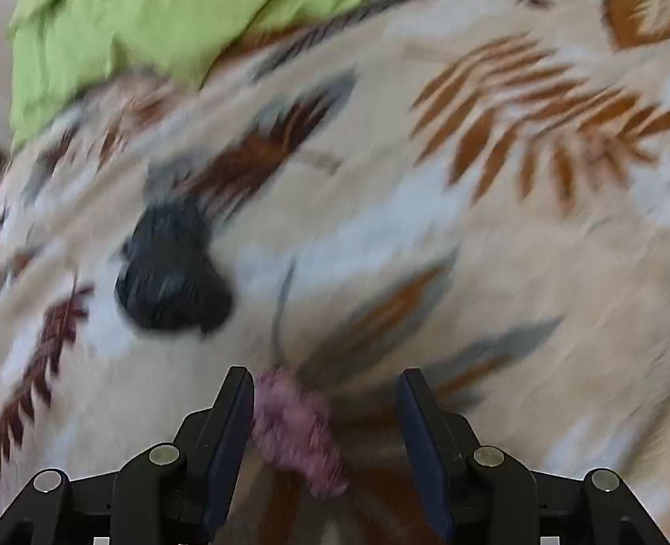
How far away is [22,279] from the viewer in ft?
0.84

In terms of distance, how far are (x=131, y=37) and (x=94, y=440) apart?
34.4 centimetres

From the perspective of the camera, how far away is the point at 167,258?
0.16 meters

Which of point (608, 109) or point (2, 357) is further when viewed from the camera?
point (2, 357)

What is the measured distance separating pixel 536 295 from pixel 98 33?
0.46m

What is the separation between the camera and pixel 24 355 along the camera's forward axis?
0.719 ft

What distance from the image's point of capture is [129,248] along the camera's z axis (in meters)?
0.18

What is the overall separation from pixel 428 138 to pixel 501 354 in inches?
4.47

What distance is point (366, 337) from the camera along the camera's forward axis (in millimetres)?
147

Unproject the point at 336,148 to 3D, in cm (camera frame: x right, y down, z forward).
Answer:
(0.1, -6.6, 21.1)

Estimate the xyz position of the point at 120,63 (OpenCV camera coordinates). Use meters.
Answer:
(-0.233, -0.230, 0.356)

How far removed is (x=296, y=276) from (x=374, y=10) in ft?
0.87

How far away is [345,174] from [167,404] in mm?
138

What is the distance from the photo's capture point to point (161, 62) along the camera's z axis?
1.032ft

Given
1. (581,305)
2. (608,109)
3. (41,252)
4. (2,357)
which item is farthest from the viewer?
(41,252)

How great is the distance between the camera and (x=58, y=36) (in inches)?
13.51

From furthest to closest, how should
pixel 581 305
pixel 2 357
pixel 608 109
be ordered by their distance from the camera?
pixel 2 357
pixel 608 109
pixel 581 305

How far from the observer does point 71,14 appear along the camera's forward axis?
32.2 cm

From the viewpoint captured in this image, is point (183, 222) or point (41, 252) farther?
point (41, 252)

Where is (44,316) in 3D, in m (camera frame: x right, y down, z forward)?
(-0.204, 0.032, 0.232)

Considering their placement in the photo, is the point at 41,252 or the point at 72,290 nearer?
the point at 72,290

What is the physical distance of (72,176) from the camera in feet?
1.14

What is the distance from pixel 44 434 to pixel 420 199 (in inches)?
9.49
